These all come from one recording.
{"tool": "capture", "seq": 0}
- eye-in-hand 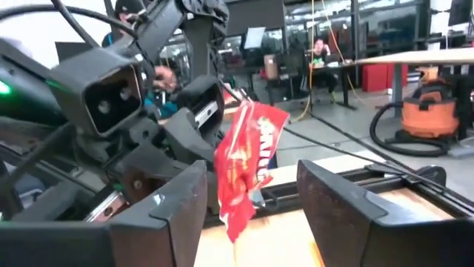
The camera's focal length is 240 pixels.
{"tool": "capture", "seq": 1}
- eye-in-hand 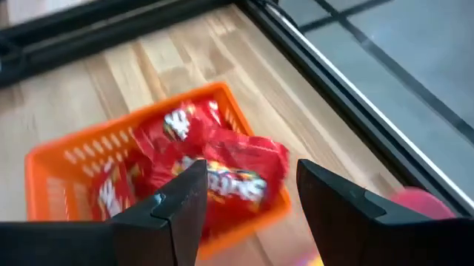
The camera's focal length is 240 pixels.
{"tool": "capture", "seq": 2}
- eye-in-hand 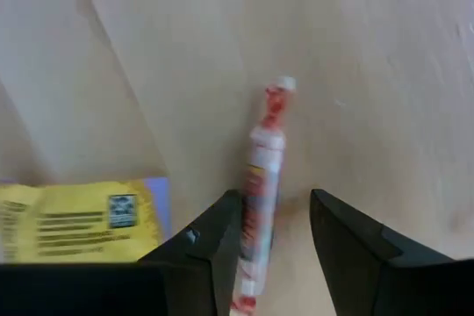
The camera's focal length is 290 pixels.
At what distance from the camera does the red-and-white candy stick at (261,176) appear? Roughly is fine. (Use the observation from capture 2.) 10 cm
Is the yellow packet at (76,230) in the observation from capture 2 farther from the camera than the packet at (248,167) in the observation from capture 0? nope
